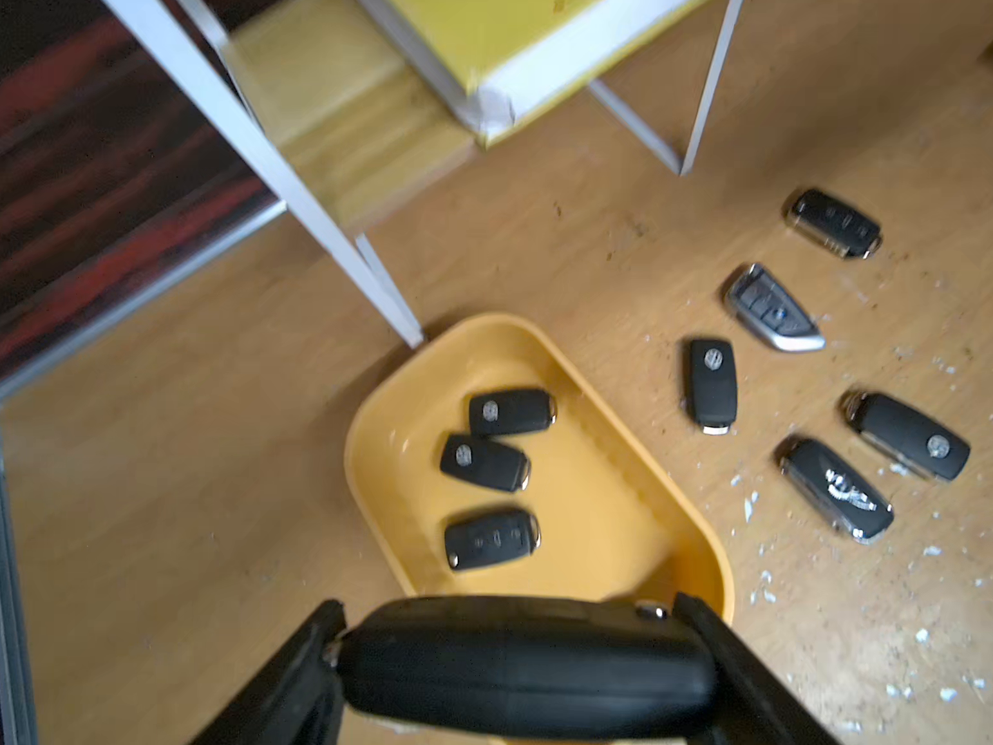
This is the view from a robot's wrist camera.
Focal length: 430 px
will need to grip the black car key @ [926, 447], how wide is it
3.4 cm
